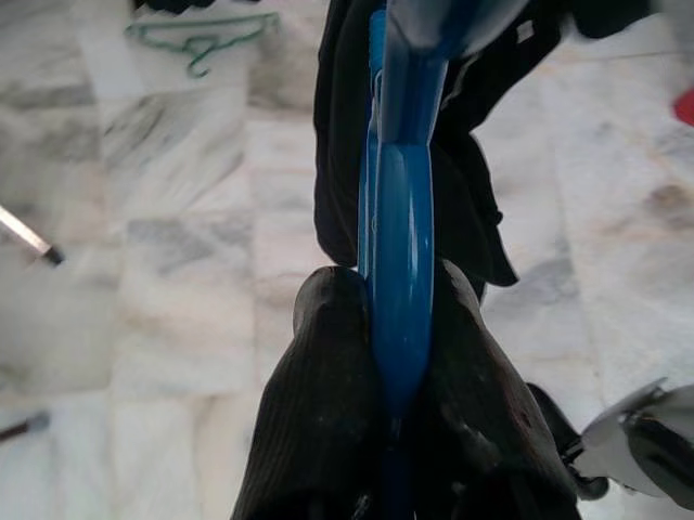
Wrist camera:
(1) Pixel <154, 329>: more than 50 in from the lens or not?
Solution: No.
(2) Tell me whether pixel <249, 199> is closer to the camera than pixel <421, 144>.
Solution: No.
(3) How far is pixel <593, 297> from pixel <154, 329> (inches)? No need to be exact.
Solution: 32
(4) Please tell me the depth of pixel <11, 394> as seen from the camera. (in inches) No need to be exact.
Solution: 31
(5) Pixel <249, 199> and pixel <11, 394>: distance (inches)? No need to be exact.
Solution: 22
